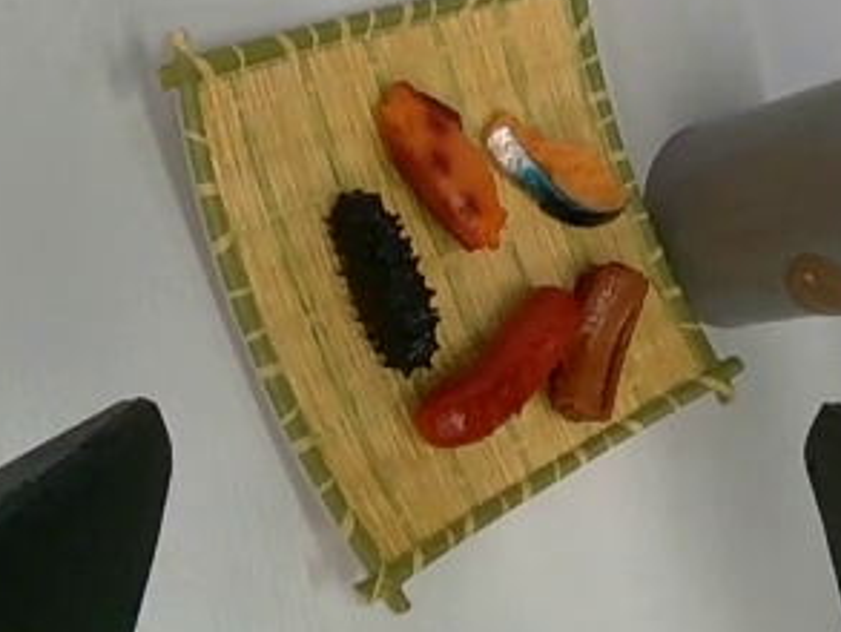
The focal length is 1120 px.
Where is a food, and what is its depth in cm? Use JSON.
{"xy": [437, 159], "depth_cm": 44.9}
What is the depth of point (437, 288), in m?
0.465
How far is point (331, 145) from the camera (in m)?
0.441
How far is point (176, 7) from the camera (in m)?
0.415
